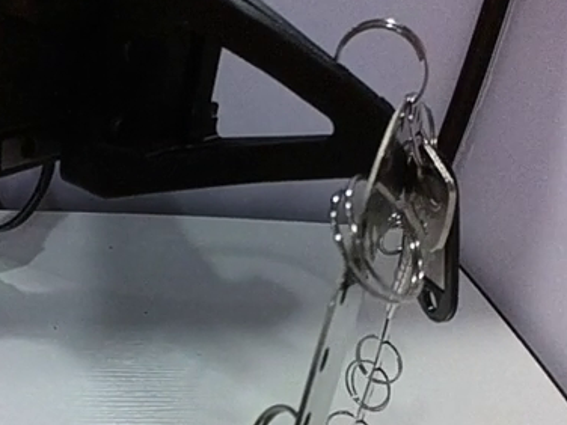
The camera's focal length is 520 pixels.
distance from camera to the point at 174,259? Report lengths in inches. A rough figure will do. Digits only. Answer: 25
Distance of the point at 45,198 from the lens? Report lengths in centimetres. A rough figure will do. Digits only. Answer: 68
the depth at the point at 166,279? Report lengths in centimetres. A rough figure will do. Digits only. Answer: 58
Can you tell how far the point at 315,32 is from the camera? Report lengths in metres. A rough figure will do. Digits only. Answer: 0.71
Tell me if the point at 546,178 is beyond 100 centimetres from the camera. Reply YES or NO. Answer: NO
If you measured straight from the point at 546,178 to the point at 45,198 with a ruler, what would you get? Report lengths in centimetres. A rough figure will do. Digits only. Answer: 72
